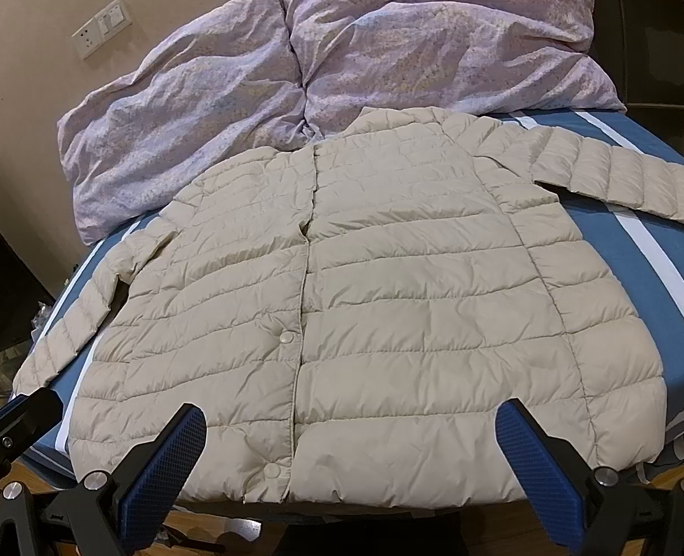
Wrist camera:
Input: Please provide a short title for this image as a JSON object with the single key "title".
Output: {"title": "Quilted Jacket Spread Out on a Bed"}
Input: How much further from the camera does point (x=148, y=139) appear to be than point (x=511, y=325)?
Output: 39.1 centimeters.
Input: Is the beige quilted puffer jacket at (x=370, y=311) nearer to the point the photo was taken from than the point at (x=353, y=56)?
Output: Yes.
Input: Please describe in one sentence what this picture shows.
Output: A beige quilted jacket is laid out on a bed with a blue and white striped cover, with lilac patterned pillows behind it and the two jaws of a gripper in the foreground.
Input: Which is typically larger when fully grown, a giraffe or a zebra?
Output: A giraffe.
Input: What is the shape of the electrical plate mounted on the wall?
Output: The electrical plate is rectangular.
